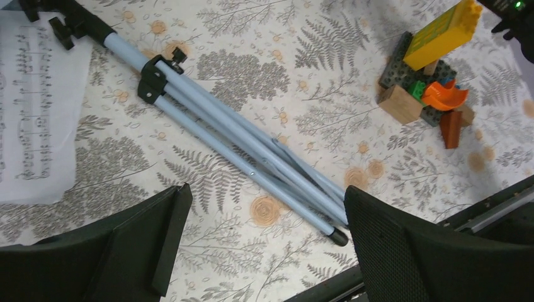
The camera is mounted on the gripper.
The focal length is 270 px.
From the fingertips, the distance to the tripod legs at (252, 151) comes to 7 inches.
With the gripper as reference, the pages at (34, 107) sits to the left.
